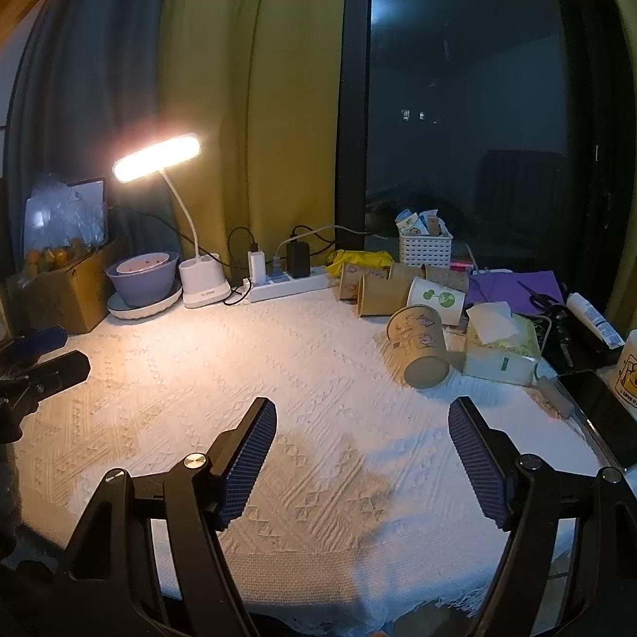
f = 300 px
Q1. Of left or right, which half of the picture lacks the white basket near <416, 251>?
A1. Left.

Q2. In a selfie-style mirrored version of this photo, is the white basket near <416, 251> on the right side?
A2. No.

